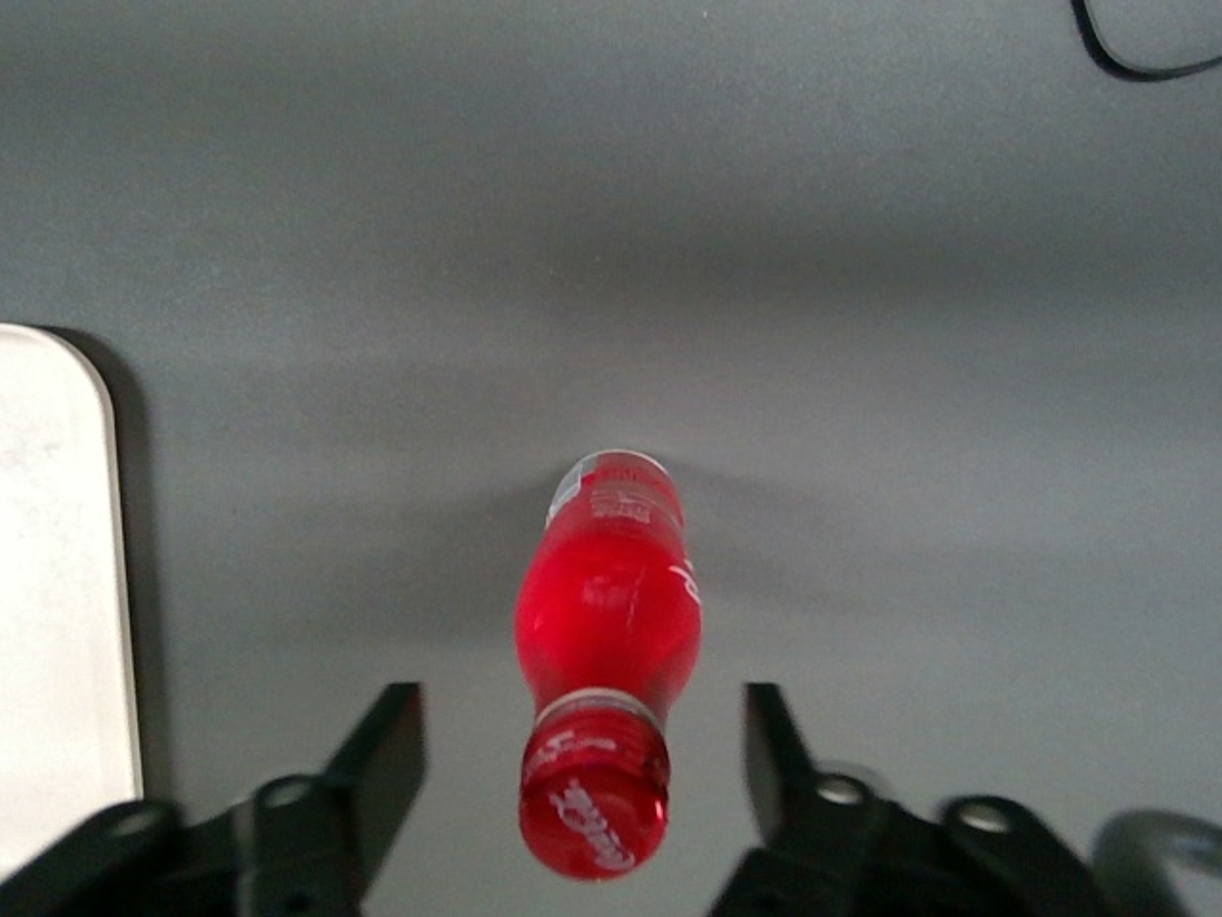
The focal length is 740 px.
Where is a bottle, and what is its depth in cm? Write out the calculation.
Position in the image: (608, 602)
Opposite edges: (522, 664), (694, 664)
Span in the image = 694 - 522 = 172 px
True span: about 4.1 cm
Distance = focal length * true span / span in the image = 740 * 4.1 / 172 = 17.6 cm
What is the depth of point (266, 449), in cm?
30.1
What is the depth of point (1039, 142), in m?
0.273
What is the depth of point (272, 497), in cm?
30.6
